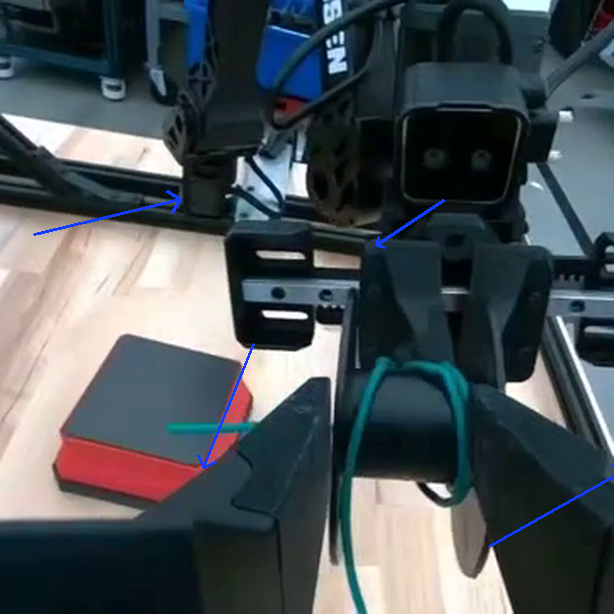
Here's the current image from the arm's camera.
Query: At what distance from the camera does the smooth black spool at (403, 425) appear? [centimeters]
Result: Estimated at 12.7 centimeters.
